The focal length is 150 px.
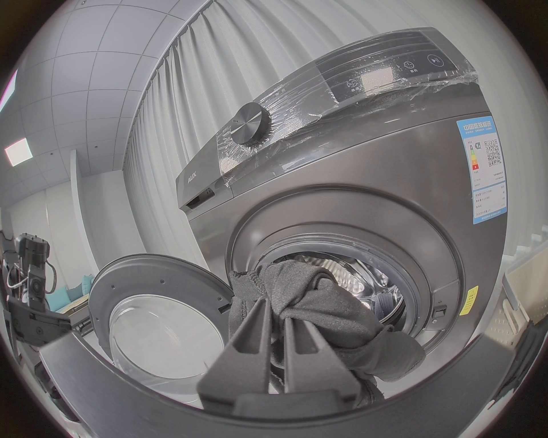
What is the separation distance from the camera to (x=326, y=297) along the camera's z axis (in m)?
0.068

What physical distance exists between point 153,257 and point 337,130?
39.1 centimetres

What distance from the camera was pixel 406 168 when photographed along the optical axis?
0.114 m

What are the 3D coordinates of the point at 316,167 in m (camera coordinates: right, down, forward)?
(0.048, -0.058, 0.161)

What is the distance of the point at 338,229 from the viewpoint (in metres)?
0.182

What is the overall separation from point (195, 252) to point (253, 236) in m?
1.434

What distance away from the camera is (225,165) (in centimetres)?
22.1

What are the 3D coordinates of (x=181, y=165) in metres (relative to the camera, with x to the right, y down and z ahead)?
(-0.837, -0.471, 1.157)

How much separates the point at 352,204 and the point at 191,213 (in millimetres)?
351

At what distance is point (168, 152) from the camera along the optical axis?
1.230m

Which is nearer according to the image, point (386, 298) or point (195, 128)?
point (386, 298)

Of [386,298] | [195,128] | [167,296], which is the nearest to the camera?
[167,296]

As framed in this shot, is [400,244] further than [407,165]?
Yes

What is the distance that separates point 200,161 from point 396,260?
1.189ft

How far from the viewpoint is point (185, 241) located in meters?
1.509

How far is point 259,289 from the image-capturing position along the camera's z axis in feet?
0.293

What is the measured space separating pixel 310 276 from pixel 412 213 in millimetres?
143

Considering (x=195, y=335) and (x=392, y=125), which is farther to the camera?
(x=195, y=335)

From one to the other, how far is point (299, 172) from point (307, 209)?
49 mm

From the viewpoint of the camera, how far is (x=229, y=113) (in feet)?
2.676

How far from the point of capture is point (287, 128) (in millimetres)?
156

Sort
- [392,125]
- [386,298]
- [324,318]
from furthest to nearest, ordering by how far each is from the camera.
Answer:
[386,298] → [392,125] → [324,318]

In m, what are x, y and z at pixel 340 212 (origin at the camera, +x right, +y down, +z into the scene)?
(0.080, -0.007, 0.172)
